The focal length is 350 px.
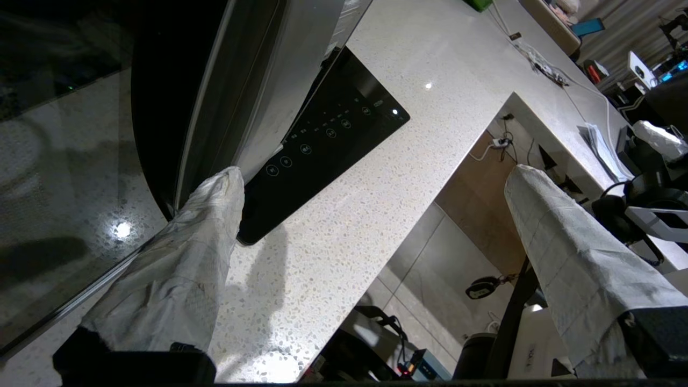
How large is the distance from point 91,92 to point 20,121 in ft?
0.167

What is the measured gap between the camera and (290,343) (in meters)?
0.266

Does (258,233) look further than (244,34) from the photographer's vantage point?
Yes

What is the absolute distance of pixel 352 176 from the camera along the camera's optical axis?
0.381m

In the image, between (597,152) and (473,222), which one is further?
(473,222)

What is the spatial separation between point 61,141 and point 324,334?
0.243 m

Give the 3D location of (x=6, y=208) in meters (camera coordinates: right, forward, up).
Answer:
(-0.210, 0.215, -0.005)

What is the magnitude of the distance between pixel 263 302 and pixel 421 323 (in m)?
1.080

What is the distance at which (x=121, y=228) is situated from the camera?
242mm

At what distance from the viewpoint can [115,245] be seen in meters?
0.236

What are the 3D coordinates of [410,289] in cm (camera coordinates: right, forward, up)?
(23.7, 127.1, -32.8)

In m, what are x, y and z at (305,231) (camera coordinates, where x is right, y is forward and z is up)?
(-0.036, 0.319, -0.029)

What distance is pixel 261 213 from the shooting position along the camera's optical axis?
0.300m

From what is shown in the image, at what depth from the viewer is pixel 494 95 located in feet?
2.110

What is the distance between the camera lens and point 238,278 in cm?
26.8

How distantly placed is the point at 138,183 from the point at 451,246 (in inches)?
54.44

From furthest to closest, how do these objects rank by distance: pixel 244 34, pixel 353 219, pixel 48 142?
pixel 353 219
pixel 48 142
pixel 244 34

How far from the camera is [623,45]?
241.4 cm

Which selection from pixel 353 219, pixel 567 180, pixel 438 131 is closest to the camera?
pixel 353 219

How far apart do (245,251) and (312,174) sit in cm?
10.7

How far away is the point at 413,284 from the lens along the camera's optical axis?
4.223ft

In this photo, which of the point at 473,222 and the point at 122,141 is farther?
the point at 473,222

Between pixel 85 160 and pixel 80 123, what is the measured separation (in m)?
0.032
